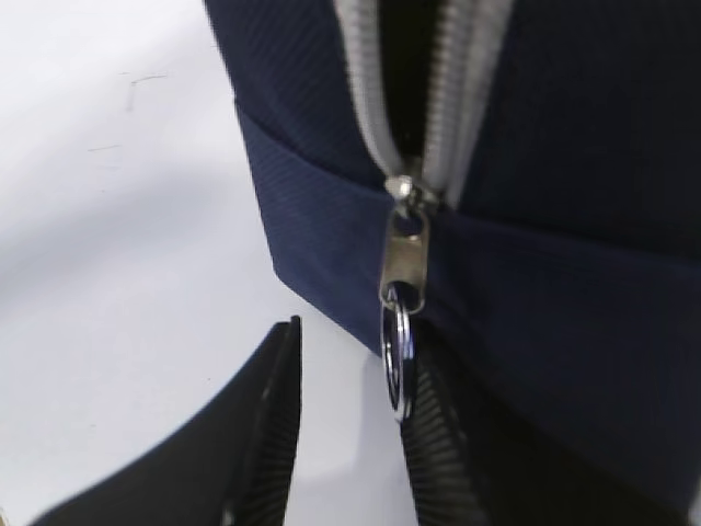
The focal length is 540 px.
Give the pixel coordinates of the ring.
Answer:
[397,363]

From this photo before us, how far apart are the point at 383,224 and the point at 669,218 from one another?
45 millimetres

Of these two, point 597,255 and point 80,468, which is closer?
point 597,255

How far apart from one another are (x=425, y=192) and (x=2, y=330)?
0.664ft

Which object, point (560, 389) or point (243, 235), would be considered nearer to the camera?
point (560, 389)

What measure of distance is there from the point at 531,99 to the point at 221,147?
22.3 cm

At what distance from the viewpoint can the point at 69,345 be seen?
0.20 m

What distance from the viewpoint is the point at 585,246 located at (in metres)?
0.08

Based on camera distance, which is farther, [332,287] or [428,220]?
[332,287]

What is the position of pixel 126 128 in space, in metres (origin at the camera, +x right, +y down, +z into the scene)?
(-0.120, -0.061, 0.287)

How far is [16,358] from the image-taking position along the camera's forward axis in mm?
203

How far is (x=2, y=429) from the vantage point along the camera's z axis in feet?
0.60

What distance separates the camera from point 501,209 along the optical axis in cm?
8.4

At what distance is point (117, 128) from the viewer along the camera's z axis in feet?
0.94

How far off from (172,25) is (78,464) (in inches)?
11.24

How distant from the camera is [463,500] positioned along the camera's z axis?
0.06m

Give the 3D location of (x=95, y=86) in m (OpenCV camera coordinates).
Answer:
(-0.151, -0.092, 0.318)

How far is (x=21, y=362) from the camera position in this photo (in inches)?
7.93
